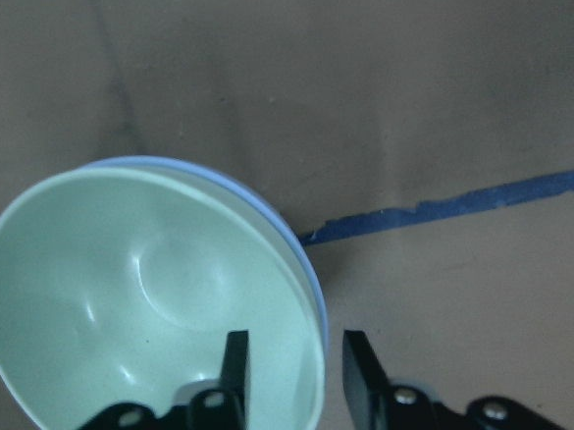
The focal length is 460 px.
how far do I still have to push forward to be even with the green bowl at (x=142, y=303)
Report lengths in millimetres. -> About 64 mm
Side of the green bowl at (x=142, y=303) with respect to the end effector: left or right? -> Left
